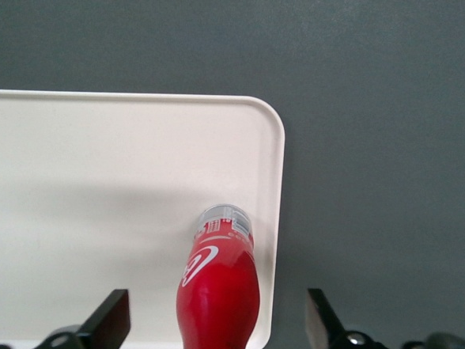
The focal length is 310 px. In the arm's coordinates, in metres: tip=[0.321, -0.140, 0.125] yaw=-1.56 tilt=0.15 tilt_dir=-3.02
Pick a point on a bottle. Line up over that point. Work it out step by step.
Bottle: at (217, 285)
Where the gripper would land: (214, 295)
Gap right in the picture ~ 0.002 m
Gap up in the picture ~ 0.007 m
Picture right, in the arm's axes = (cos(yaw), sin(yaw)) = (cos(-1.56), sin(-1.56)) = (0.011, -1.000)
Picture up, in the arm's axes = (-sin(yaw), cos(yaw)) = (1.000, 0.011)
Move = gap right * picture right + gap up * picture up = 0.002 * (0.011, -1.000) + 0.007 * (1.000, 0.011) = (0.007, -0.002) m
Target = tip + move = (0.321, -0.140) + (0.007, -0.002) = (0.328, -0.142) m
Distance to move = sqrt(0.007**2 + (-0.002)**2) = 0.007 m
Already lined up (within 0.02 m)? 0.007 < 0.02, so yes
